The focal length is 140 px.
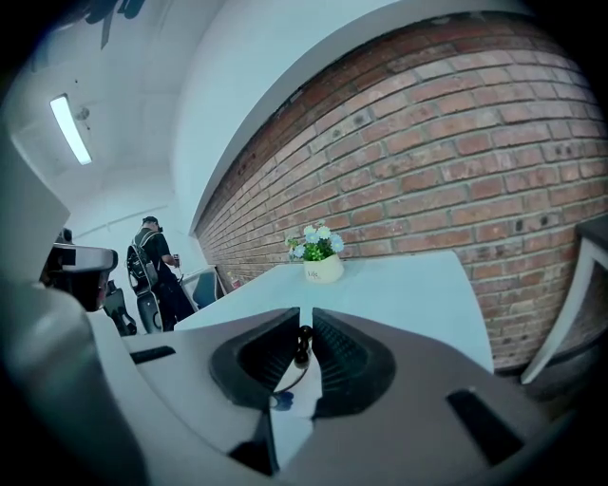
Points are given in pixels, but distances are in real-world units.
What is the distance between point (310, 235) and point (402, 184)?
0.295m

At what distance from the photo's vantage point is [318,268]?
1.343 feet

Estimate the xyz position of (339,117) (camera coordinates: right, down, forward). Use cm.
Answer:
(11.1, -39.6, 36.8)

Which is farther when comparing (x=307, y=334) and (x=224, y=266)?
(x=224, y=266)

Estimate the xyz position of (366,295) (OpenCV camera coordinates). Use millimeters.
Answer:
(141, 127, 302)

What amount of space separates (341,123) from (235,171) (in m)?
0.730

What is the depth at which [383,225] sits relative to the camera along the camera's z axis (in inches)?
16.13

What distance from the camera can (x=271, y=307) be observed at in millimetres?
389

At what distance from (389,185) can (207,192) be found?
122.0 cm

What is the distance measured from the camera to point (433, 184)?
0.284 metres

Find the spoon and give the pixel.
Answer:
[304,343]

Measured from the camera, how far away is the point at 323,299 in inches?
13.68

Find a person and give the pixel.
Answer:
(160, 271)

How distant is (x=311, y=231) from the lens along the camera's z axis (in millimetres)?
414

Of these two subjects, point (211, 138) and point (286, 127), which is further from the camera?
point (211, 138)

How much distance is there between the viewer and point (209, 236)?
169.0cm

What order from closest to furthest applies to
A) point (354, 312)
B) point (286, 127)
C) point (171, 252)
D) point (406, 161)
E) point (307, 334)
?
point (307, 334), point (354, 312), point (406, 161), point (286, 127), point (171, 252)

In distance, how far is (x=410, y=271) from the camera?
0.315 metres

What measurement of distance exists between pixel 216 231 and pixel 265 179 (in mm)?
1094
